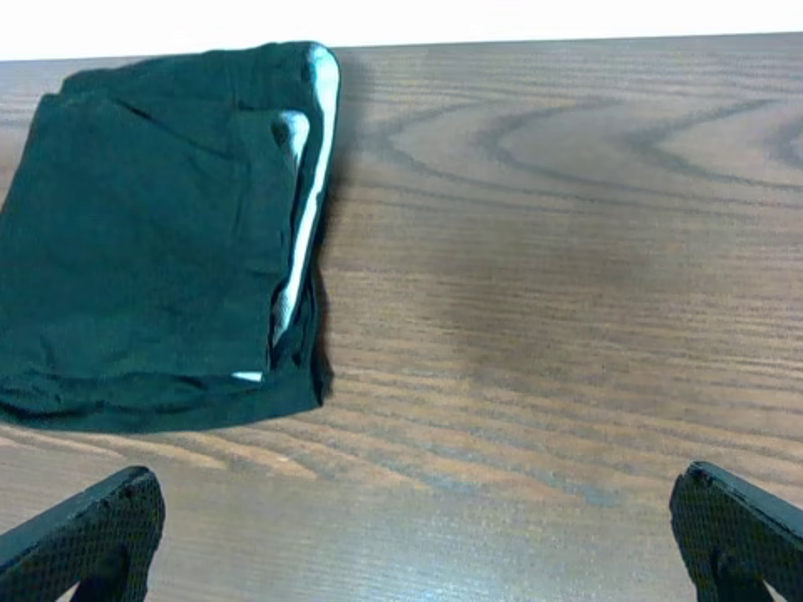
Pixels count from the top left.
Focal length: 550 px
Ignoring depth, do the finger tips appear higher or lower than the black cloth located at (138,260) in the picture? The finger tips are lower in the picture.
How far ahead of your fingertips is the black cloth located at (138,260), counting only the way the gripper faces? Something like 26.5 centimeters.
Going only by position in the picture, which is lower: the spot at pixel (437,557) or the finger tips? The spot at pixel (437,557) is lower in the picture.
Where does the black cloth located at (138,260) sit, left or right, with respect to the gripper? The black cloth located at (138,260)? left.
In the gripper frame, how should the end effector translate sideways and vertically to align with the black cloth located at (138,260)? It's 18.8 centimeters left and 6.1 centimeters down in the gripper's frame.
